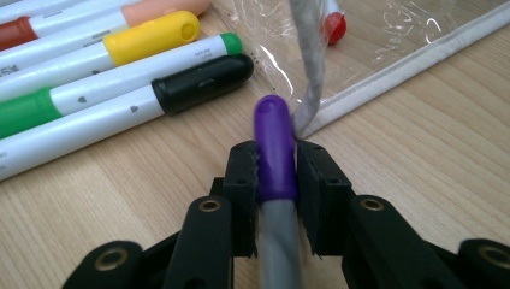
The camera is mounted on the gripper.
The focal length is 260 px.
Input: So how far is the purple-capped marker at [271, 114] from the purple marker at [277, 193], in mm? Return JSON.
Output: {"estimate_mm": 29}
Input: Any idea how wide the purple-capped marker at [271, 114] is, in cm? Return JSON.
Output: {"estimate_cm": 1.3}
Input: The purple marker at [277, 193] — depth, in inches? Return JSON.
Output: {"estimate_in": 3.3}
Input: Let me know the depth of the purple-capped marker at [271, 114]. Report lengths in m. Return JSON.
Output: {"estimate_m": 0.096}
